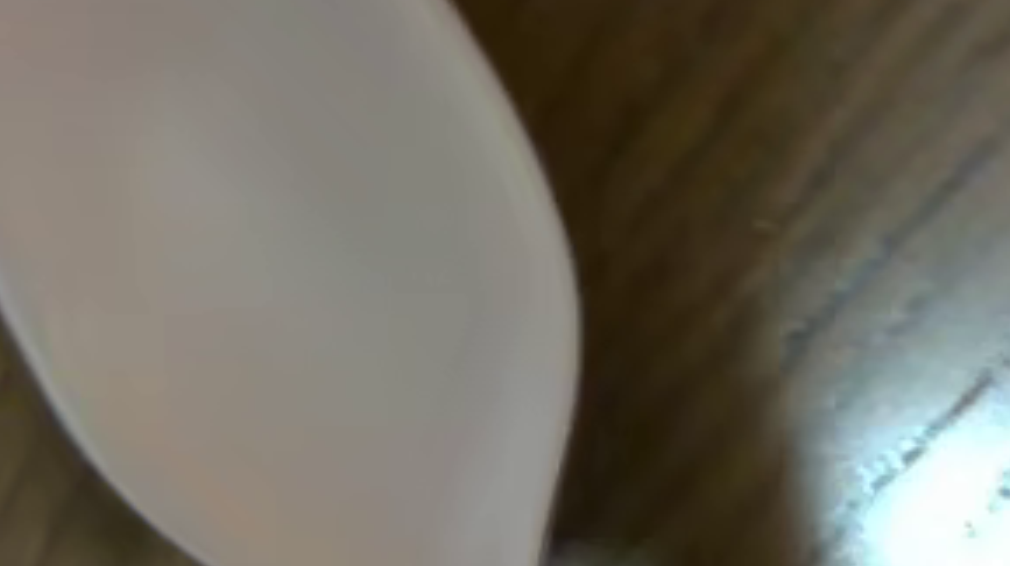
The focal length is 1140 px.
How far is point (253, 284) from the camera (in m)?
0.071
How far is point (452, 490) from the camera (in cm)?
7.8
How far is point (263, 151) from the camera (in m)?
0.068
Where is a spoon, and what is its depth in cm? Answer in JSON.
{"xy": [249, 193], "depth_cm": 6.9}
